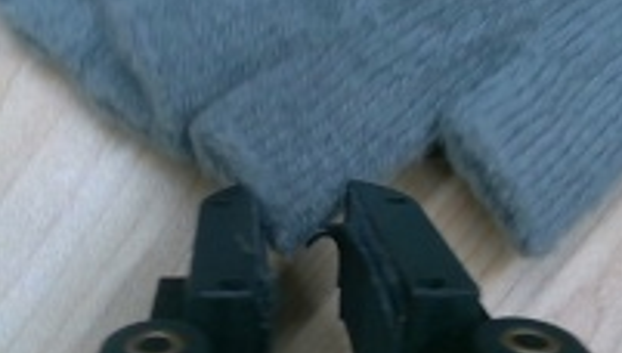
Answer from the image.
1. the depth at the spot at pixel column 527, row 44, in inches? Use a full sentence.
The spot at pixel column 527, row 44 lies at roughly 4.9 in from the camera.
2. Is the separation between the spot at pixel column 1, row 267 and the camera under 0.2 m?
yes
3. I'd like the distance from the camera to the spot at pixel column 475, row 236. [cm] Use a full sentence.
The distance from the camera to the spot at pixel column 475, row 236 is 12.2 cm.
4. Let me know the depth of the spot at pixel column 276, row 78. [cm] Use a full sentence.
In this image, the depth of the spot at pixel column 276, row 78 is roughly 10.3 cm.
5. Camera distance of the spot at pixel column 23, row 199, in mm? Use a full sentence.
In this image, the depth of the spot at pixel column 23, row 199 is roughly 115 mm.
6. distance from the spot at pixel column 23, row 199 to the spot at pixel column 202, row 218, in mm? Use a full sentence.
Taking depth into account, the spot at pixel column 23, row 199 and the spot at pixel column 202, row 218 are 43 mm apart.
